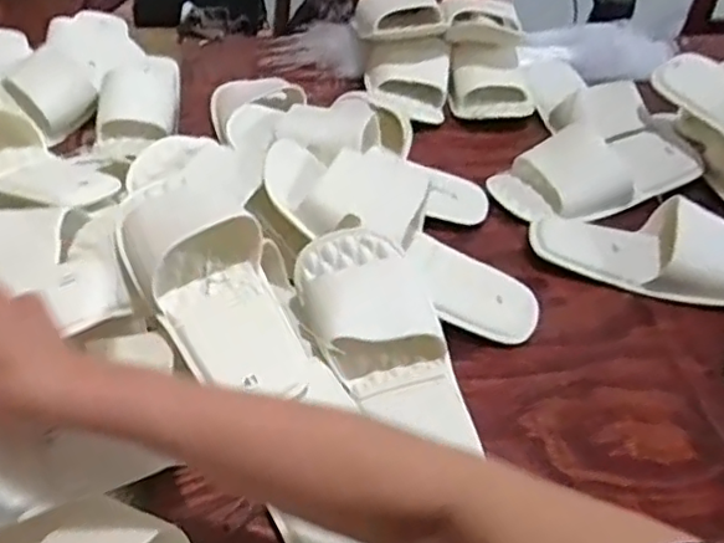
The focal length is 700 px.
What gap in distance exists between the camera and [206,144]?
0.713 metres

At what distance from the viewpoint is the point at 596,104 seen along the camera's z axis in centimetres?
95.6

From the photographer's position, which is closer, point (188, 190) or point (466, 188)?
point (188, 190)

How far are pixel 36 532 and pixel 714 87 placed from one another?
79.6 cm

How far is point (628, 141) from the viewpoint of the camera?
2.942 feet

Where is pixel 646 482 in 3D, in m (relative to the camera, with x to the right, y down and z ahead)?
(0.210, 0.161, 0.541)

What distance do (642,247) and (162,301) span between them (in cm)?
48.3

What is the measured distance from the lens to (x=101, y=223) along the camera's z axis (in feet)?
1.815

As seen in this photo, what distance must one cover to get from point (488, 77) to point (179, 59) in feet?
1.368

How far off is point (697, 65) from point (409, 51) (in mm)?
316

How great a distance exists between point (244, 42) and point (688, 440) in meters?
0.778

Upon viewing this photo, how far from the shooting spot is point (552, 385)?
0.600 meters

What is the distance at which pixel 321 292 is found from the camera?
22.97 inches

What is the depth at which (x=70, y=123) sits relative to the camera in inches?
33.00

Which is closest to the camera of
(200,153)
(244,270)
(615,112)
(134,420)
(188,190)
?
(134,420)

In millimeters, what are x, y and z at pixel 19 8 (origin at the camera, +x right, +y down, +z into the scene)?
(-535, -402, 1099)

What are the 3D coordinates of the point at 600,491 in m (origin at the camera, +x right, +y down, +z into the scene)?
(0.176, 0.167, 0.533)

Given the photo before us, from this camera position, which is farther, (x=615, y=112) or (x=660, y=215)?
(x=615, y=112)

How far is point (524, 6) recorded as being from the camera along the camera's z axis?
4.811 feet

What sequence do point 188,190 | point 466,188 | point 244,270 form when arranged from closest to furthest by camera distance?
point 244,270
point 188,190
point 466,188

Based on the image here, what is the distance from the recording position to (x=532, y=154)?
800mm

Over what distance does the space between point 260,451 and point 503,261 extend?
1.387 feet

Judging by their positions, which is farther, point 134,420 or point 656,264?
point 656,264
